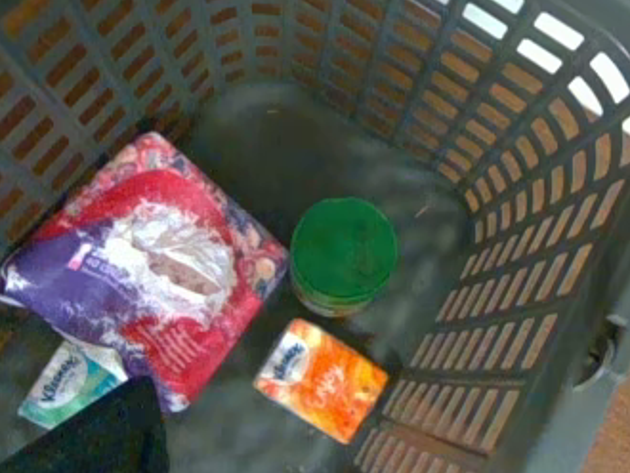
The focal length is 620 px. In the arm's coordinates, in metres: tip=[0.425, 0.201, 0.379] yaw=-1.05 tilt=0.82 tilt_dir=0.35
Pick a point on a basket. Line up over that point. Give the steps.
Basket: pixel (321, 6)
Going straight down, the gripper lands at: (313, 412)
Error right in the picture ~ -0.013 m
Error up in the picture ~ 0.233 m
Picture right, in the arm's axes = (cos(yaw), sin(yaw)) = (cos(-1.05), sin(-1.05)) = (0.498, -0.867)
Picture up, in the arm's axes = (-sin(yaw), cos(yaw)) = (0.867, 0.498)
Move = error right * picture right + error up * picture up = -0.013 * (0.498, -0.867) + 0.233 * (0.867, 0.498) = (0.196, 0.127) m
Goal = tip + move = (0.425, 0.201) + (0.196, 0.127) = (0.621, 0.328) m
Distance to move = sqrt(0.196**2 + 0.127**2) = 0.234 m
Lined up before the move (within 0.02 m)? 0.234 >= 0.02, so no
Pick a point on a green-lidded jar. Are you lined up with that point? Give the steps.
Green-lidded jar: pixel (342, 241)
Going straight down, the gripper lands at: (313, 412)
Error right in the picture ~ 0.010 m
Error up in the picture ~ 0.099 m
Picture right, in the arm's axes = (cos(yaw), sin(yaw)) = (cos(-1.05), sin(-1.05)) = (0.498, -0.867)
Picture up, in the arm's axes = (-sin(yaw), cos(yaw)) = (0.867, 0.498)
Move = error right * picture right + error up * picture up = 0.010 * (0.498, -0.867) + 0.099 * (0.867, 0.498) = (0.091, 0.041) m
Goal = tip + move = (0.425, 0.201) + (0.091, 0.041) = (0.516, 0.242) m
Distance to move = sqrt(0.091**2 + 0.041**2) = 0.100 m
Lined up (within 0.02 m)? 0.100 >= 0.02, so no
